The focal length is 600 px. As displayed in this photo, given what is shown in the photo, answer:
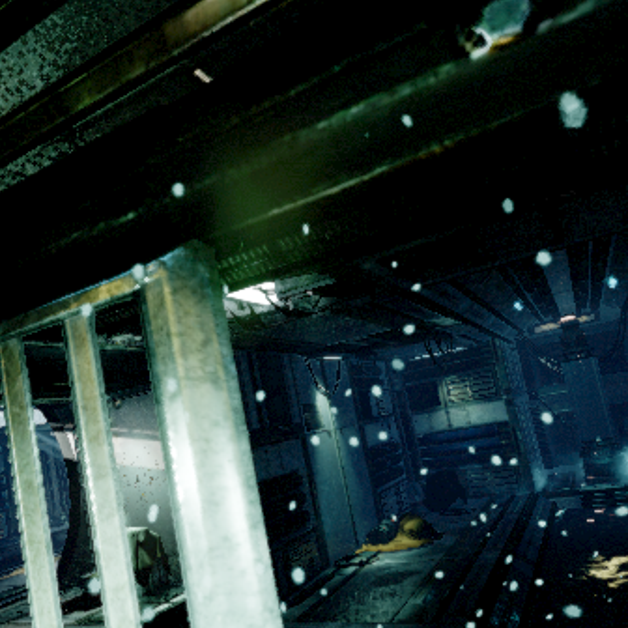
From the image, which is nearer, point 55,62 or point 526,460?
point 55,62

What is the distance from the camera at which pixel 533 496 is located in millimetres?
16737

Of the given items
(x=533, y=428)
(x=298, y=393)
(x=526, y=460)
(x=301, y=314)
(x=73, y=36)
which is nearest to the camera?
(x=73, y=36)

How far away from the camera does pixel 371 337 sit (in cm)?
1258

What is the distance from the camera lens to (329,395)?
14.1 m

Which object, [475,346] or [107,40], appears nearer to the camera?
[107,40]

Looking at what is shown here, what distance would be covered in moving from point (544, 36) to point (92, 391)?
26.1 inches

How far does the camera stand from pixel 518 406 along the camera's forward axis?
1895cm

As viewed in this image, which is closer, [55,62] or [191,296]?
[191,296]

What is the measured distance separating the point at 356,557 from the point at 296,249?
8275 millimetres

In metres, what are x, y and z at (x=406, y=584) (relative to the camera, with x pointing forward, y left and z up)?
(9.95, -1.50, -4.53)

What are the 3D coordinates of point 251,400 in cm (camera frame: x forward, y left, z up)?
(1059, 115, -159)

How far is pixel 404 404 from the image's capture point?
18420mm

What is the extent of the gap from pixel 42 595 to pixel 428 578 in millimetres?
10228

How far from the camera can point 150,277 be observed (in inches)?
31.0

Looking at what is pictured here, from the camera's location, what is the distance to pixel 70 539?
988 centimetres

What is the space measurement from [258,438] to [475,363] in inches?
378

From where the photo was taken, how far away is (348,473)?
1400 cm

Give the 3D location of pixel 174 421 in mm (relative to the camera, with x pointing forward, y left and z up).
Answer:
(751, 182, -142)

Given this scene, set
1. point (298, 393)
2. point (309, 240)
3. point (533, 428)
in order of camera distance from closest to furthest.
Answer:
point (309, 240), point (298, 393), point (533, 428)

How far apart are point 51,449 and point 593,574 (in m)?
14.4

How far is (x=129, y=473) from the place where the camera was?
31.3 feet

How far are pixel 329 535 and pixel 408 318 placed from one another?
15.9 feet
